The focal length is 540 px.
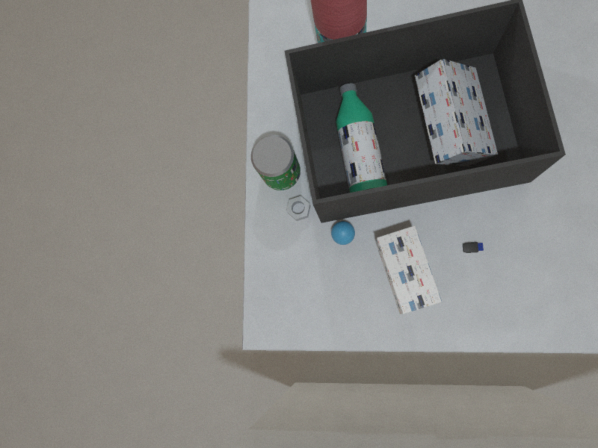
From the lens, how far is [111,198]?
1981 millimetres

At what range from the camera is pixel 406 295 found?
878 millimetres

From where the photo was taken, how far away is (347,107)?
0.959m

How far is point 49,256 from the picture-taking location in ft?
6.467

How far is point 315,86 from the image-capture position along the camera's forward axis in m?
1.011

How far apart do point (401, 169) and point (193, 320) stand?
1.129 m

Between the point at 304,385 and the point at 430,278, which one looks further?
the point at 304,385

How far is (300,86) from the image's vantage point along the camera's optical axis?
1.000 meters

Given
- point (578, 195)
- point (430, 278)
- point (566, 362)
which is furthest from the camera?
point (566, 362)

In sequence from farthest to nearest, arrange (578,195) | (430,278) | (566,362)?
(566,362) → (578,195) → (430,278)

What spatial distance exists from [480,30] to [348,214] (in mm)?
382

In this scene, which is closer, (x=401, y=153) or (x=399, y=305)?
(x=399, y=305)

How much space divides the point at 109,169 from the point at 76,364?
2.317 feet

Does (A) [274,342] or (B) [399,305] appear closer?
(B) [399,305]

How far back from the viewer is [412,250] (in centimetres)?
88.9

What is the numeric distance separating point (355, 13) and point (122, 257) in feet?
4.603

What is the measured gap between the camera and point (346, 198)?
32.58 inches

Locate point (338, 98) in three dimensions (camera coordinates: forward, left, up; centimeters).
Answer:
(102.4, -7.6, 23.8)

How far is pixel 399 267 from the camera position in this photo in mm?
887

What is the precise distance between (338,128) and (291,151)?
0.379 feet

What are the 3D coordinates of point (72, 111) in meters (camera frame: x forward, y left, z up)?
(2.059, 0.864, 0.430)

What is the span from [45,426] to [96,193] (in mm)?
838

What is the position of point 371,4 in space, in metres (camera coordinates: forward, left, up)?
(1.052, -0.141, 0.428)
